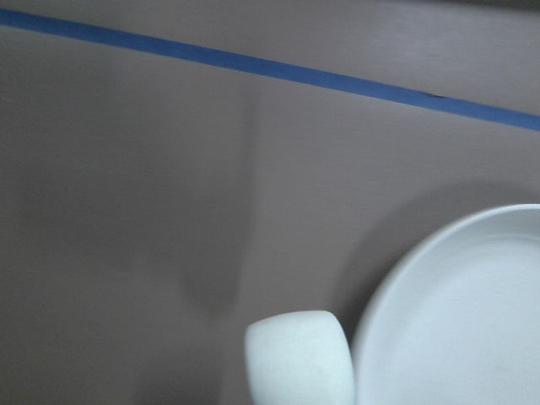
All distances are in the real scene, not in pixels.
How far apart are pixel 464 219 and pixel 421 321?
0.067m

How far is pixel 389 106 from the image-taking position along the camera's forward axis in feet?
0.807

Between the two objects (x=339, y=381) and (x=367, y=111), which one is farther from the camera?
(x=367, y=111)

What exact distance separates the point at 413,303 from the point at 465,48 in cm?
16.5

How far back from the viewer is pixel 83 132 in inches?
9.22

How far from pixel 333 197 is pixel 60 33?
0.633 feet

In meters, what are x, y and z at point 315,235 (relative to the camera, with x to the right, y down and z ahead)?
(0.028, 0.019, 0.240)

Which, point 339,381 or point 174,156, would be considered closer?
point 339,381

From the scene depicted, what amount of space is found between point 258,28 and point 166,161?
0.329 feet

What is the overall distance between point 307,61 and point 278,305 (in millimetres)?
152

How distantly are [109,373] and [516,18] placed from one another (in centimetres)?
33.9

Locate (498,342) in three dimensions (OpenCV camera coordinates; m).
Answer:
(0.141, 0.086, 0.241)

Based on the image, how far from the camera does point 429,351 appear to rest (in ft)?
0.776

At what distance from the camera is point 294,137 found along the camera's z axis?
0.241 m

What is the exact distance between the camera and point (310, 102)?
24.2cm

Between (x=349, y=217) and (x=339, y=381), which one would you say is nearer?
(x=339, y=381)

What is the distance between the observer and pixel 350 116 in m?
0.244

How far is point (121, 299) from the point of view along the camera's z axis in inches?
9.12

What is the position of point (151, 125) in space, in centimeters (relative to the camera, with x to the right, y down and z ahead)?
(-7.1, -4.8, 23.6)

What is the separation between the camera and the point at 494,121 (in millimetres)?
251

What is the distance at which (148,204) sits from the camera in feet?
0.770
